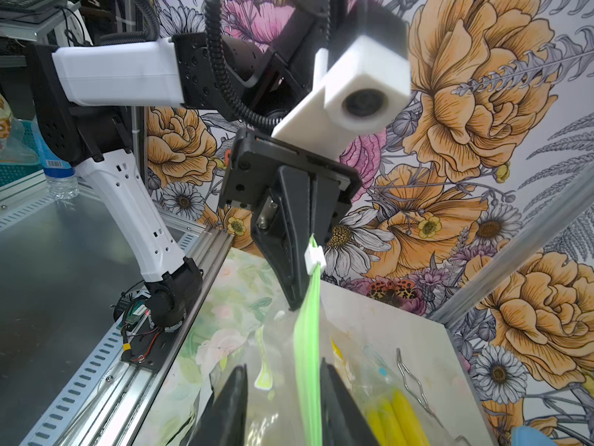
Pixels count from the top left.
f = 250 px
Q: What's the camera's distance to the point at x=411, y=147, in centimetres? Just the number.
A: 58
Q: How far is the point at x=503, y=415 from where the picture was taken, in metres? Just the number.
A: 0.59
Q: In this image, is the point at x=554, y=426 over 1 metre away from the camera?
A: No.
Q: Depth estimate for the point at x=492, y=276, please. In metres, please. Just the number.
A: 0.70
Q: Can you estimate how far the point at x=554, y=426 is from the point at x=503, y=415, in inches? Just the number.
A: 4
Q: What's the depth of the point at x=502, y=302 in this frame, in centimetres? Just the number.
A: 68
